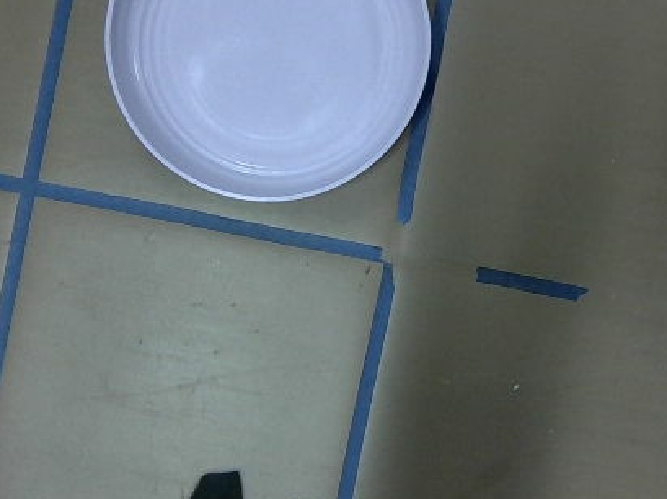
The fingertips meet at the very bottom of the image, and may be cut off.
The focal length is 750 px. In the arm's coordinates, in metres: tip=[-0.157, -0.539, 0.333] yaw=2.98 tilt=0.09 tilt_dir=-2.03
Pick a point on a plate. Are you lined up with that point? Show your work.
Plate: at (269, 23)
Going straight down, the gripper lands at: (426, 282)
Gap right in the picture ≈ -0.101 m
Gap up in the picture ≈ 0.170 m
Picture right, in the arm's axes = (cos(yaw), sin(yaw)) = (cos(2.98), sin(2.98)) = (-0.987, 0.161)
Picture up, in the arm's axes = (-sin(yaw), cos(yaw)) = (-0.161, -0.987)
Move = gap right × picture right + gap up × picture up = -0.101 × (-0.987, 0.161) + 0.170 × (-0.161, -0.987) = (0.072, -0.184) m
Goal = tip + move = (-0.157, -0.539) + (0.072, -0.184) = (-0.085, -0.723) m
Distance to move = √(0.072² + (-0.184)²) = 0.198 m
Lined up (within 0.02 m)? 0.198 ≥ 0.02, so no
